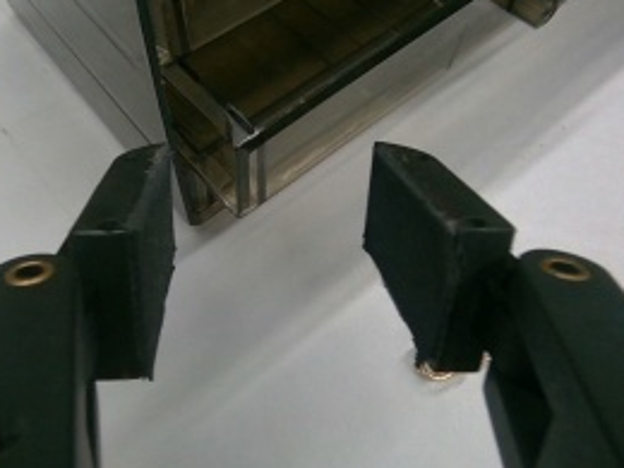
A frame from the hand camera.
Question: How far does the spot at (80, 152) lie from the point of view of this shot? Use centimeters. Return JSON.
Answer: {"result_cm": 17.9}

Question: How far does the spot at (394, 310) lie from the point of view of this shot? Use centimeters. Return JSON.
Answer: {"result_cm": 16.7}

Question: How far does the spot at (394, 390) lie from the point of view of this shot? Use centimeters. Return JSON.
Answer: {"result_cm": 15.6}

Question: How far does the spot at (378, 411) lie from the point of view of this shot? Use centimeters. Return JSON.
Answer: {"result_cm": 15.3}

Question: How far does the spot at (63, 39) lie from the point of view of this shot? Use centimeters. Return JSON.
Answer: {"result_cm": 15.5}

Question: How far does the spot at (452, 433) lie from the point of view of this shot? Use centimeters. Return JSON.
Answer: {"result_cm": 15.3}

